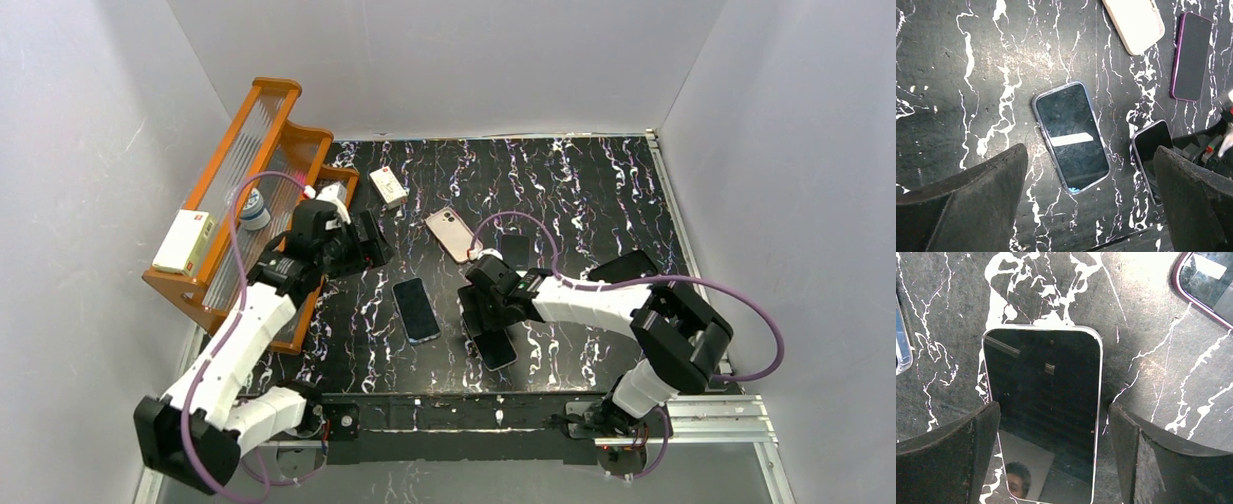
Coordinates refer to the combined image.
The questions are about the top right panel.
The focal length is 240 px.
The span of the purple-rimmed phone located at column 1190, row 57 along its longest direction is 146 millimeters.
Looking through the camera, the purple-rimmed phone located at column 1190, row 57 is about 411 millimeters away.
